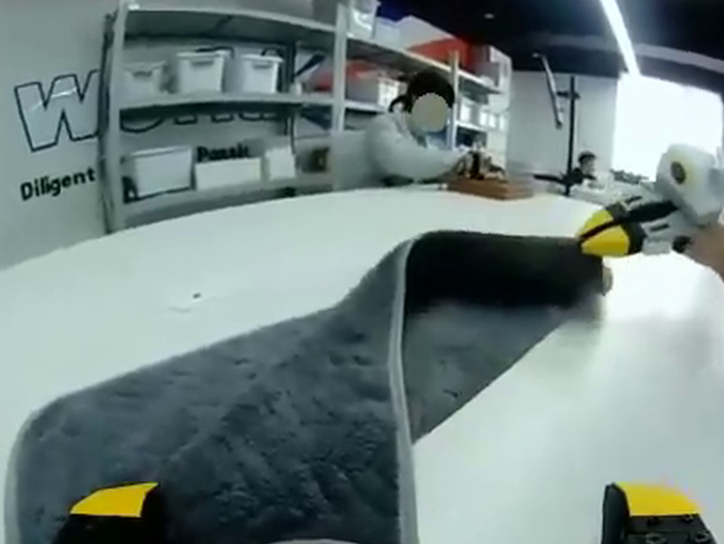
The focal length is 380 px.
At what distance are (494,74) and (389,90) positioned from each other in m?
2.462

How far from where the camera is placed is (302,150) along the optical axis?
2896 millimetres

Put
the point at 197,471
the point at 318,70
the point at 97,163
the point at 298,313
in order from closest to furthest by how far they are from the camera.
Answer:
the point at 197,471 → the point at 298,313 → the point at 97,163 → the point at 318,70

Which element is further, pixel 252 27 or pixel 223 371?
pixel 252 27

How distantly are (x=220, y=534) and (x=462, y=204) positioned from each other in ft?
3.575

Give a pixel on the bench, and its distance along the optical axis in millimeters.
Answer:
[553,486], 154 millimeters

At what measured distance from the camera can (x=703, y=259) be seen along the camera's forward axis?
0.303m

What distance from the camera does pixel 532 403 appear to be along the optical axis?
0.223 metres

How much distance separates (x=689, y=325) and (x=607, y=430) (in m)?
0.290

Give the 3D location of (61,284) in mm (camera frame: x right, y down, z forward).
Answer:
(-475, 0, 459)

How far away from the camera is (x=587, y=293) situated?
37.9 centimetres

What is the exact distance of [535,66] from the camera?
4.954 meters

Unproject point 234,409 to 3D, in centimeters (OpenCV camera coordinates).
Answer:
(-7.2, 7.5, 19.3)

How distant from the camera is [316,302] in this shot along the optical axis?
0.378m

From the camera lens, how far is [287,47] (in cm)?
270.3

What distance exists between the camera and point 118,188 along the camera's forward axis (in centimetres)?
165.2

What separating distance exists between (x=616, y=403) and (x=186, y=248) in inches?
24.80

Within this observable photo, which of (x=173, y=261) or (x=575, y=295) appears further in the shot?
(x=173, y=261)
